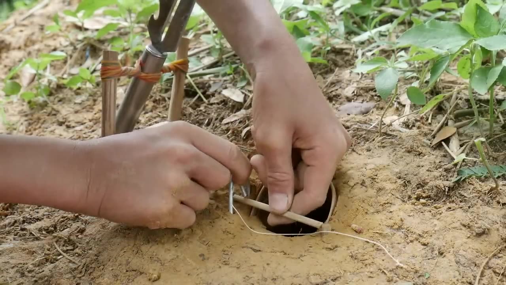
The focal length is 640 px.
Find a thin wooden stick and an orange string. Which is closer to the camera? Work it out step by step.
Thin wooden stick: pixel (285, 214), depth: about 59.7 cm
Orange string: pixel (136, 71), depth: about 67.1 cm
Comparison: 59.7 < 67.1
Closer to the camera: thin wooden stick
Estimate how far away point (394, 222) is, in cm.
56.9
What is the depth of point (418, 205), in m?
0.583
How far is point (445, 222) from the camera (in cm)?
55.7
